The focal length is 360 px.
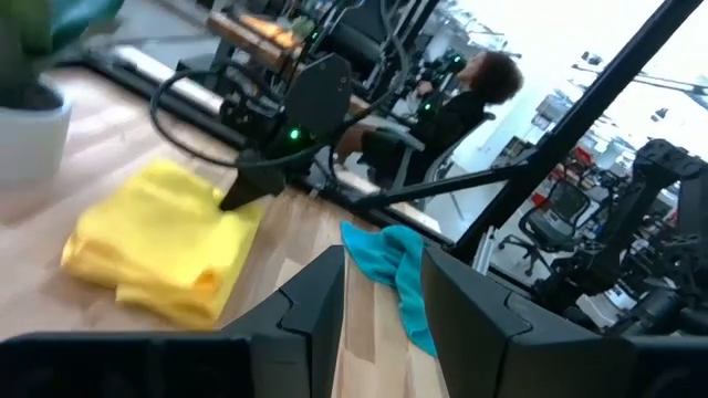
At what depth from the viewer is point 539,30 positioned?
406.0 cm

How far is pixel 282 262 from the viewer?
0.44 meters

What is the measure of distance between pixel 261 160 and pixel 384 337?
0.26 metres

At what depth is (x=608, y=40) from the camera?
3983 millimetres

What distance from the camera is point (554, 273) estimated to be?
0.74 meters

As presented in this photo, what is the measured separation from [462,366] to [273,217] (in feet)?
1.51

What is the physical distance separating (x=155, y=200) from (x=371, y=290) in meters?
0.29

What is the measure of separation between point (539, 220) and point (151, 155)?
4043mm

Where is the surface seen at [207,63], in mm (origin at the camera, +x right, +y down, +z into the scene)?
(-840, -782, 2007)

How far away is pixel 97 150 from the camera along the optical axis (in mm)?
426

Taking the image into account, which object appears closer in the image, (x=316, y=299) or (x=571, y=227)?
(x=316, y=299)

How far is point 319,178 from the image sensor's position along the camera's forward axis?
0.64m

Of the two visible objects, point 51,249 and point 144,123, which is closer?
point 51,249

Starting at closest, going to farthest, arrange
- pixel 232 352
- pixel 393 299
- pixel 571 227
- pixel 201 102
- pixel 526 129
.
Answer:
pixel 232 352
pixel 393 299
pixel 201 102
pixel 571 227
pixel 526 129

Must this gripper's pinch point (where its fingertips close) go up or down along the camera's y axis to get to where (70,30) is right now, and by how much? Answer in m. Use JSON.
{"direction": "up", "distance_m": 0.167}

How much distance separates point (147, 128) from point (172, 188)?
204mm

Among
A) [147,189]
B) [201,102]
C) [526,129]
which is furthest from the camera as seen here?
[526,129]

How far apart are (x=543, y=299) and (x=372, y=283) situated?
439 millimetres

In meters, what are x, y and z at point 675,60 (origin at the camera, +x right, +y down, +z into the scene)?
(3.089, -1.377, 3.435)

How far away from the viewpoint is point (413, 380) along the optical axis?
0.40 meters

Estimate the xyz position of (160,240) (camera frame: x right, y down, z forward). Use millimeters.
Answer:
(-177, 35, 323)

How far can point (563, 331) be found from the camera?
0.06 m

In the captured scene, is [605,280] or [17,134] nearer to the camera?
[17,134]

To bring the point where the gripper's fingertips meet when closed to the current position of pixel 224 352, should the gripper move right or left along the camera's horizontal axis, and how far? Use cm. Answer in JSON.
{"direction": "left", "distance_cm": 2.3}

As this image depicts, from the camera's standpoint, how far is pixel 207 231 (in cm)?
36.4

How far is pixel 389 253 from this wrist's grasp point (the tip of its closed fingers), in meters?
0.46

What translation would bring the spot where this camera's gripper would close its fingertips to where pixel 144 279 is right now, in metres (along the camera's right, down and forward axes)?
(-0.183, 0.044, 0.181)
